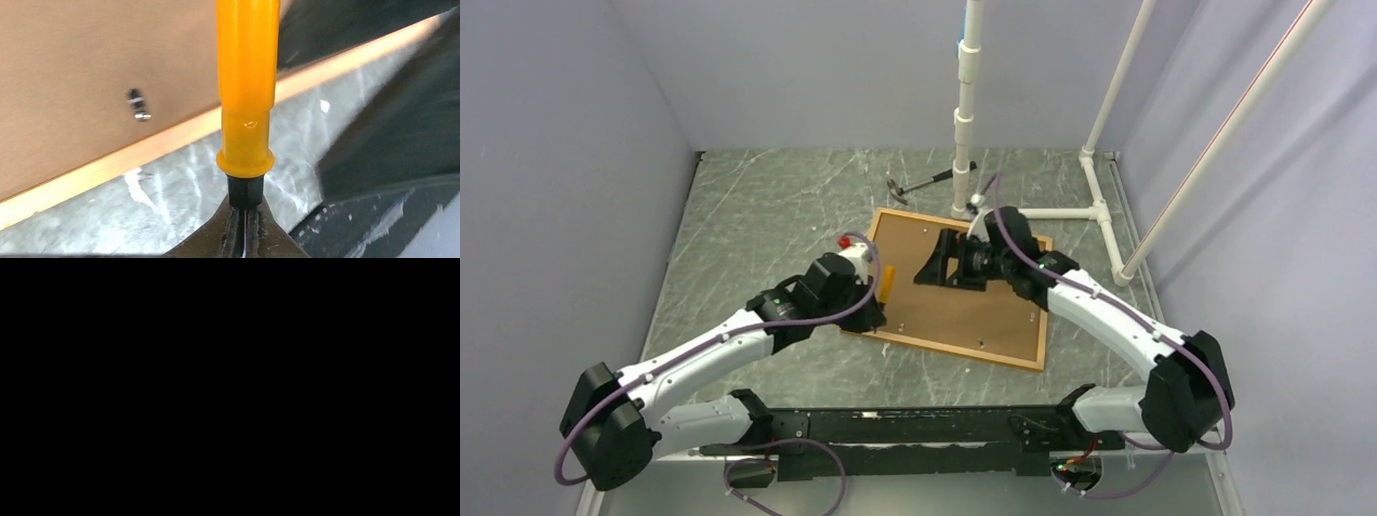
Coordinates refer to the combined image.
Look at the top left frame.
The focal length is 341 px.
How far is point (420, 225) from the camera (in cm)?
39.1
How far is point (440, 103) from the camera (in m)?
0.066
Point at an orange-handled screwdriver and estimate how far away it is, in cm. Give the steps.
Location: (247, 62)
Edges: (219, 94), (274, 94)
Size in the image = 274 − 219 = 55 px
Real size ≈ 1.5 cm
Distance from the camera = focal length × real size ÷ size in the image = 341 × 1.5 ÷ 55 = 9.3 cm
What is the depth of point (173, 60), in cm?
23.6
